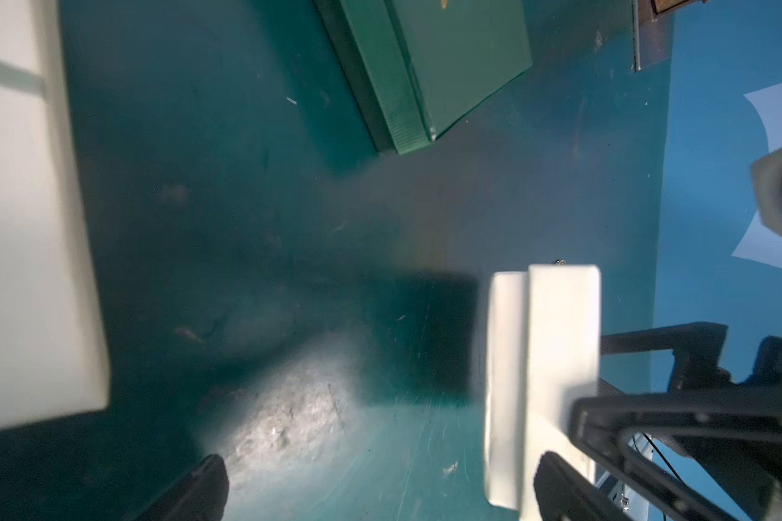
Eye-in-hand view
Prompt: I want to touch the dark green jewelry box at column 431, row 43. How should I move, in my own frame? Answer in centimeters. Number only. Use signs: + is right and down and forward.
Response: (1.7, -10.6, 6.3)

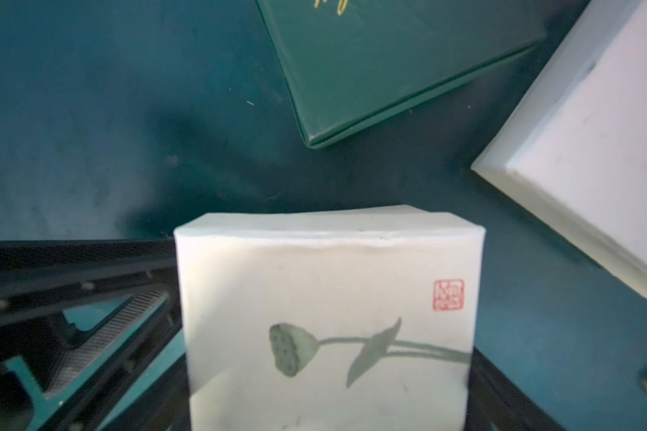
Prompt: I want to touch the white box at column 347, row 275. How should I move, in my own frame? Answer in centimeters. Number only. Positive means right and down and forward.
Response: (0.7, -4.1, -0.7)

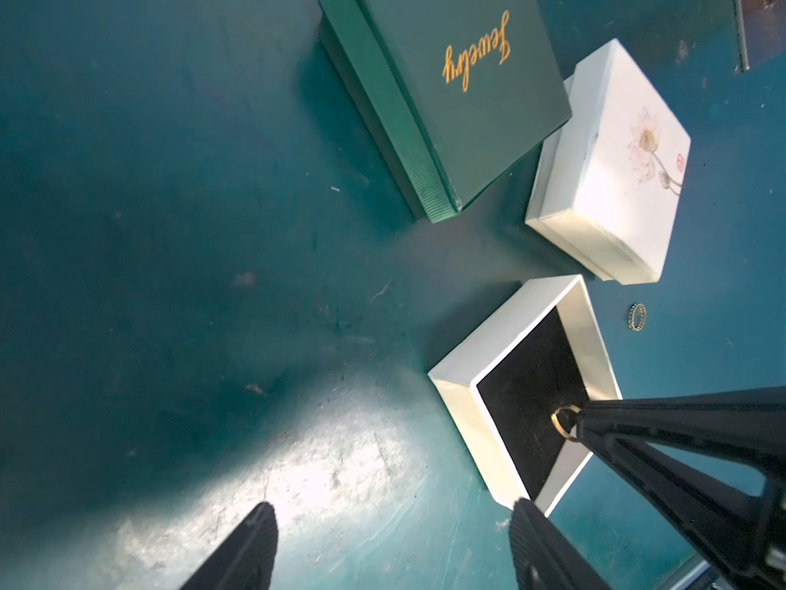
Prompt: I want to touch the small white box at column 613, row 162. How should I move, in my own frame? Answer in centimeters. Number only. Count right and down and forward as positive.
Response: (11.1, -7.6, 11.7)

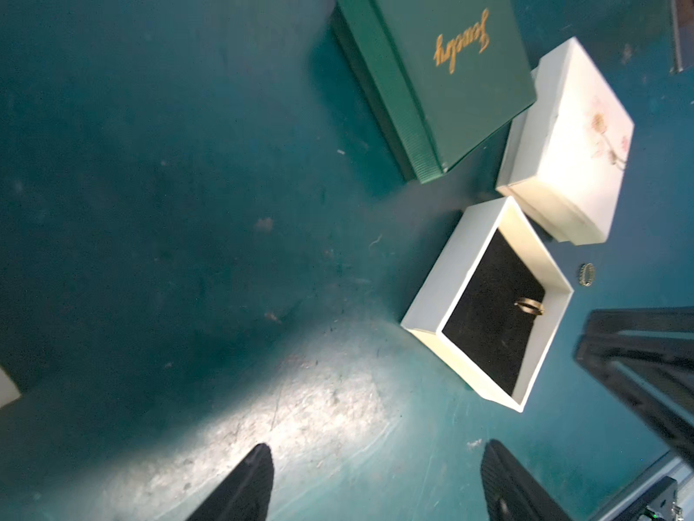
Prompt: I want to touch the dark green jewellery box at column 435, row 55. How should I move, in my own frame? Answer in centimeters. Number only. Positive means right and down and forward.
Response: (2.6, -11.1, 9.3)

